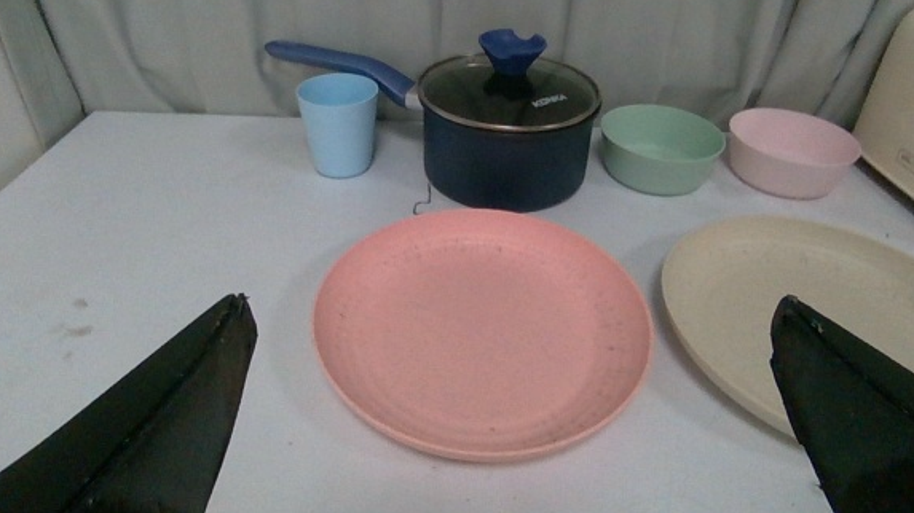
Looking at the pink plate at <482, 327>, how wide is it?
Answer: Probably around 22.2cm.
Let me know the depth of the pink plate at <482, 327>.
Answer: Looks like 45.0cm.
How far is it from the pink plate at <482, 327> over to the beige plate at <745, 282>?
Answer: They're about 21.3cm apart.
